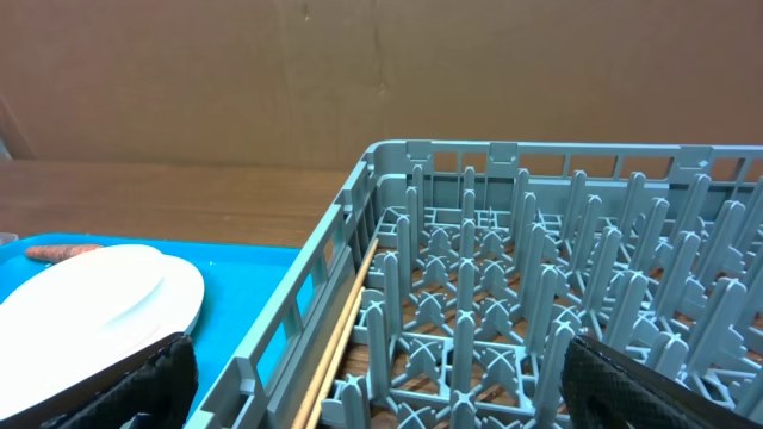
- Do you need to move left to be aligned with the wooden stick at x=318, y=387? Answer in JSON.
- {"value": true}
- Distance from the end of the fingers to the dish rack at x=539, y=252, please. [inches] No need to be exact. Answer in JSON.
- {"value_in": 9}
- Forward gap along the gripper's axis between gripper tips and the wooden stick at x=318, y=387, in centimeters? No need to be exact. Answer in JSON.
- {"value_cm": 11}
